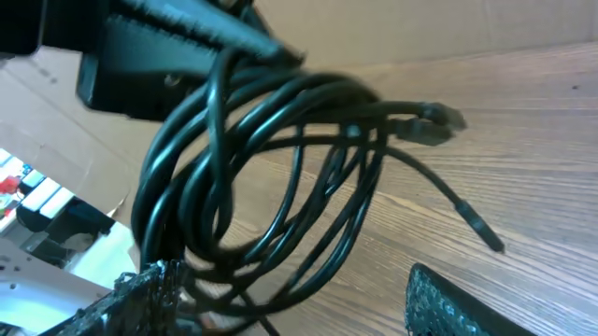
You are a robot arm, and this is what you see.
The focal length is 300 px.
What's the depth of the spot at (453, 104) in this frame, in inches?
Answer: approximately 22.6 inches
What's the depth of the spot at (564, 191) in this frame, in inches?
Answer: approximately 14.8 inches
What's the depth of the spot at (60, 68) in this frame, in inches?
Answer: approximately 30.5 inches
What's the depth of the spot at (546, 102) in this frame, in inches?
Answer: approximately 18.5 inches
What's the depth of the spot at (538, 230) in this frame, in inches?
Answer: approximately 14.4 inches
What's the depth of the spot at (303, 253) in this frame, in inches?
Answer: approximately 21.2 inches
